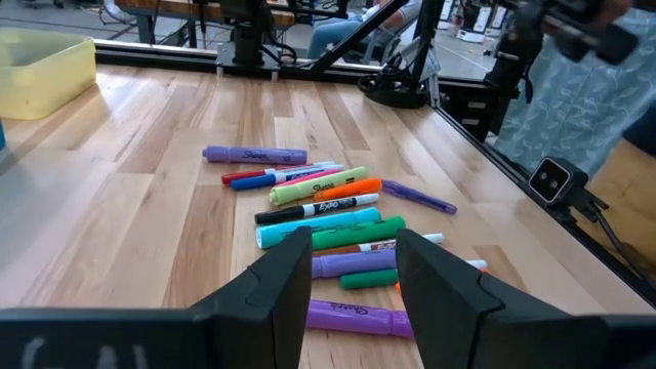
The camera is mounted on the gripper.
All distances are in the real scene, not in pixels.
Tell me how far it is between the spot at (472, 324) and the spot at (564, 87).
Looks like 120.9 inches.

Determine whether the spot at (240, 234) or the spot at (432, 47) is closer to the camera.
Should be the spot at (240, 234).

Where along the depth axis is the spot at (137, 66), counting from the camera?
Estimated at 26.0 inches.

Which object lies further away from the lens, the spot at (322, 165) or the spot at (564, 87)?
The spot at (564, 87) is more distant.

Quick one: the spot at (205, 134) nearer the lens than the spot at (472, 324)?
no

Find the distance between the spot at (240, 234) and the spot at (205, 134).
That's roughly 8.2 inches.

